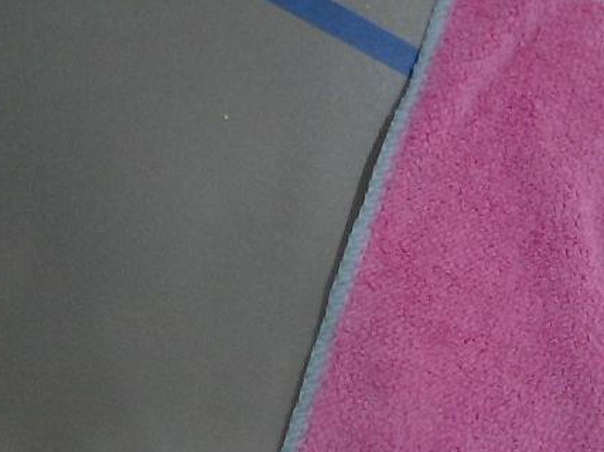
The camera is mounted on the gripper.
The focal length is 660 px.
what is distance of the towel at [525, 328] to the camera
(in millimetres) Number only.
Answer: 205
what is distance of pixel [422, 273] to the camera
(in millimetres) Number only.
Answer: 198
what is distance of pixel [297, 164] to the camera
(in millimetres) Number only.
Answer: 193
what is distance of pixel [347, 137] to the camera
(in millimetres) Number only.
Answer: 199
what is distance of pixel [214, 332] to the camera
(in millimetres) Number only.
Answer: 180
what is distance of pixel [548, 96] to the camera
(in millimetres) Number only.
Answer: 219
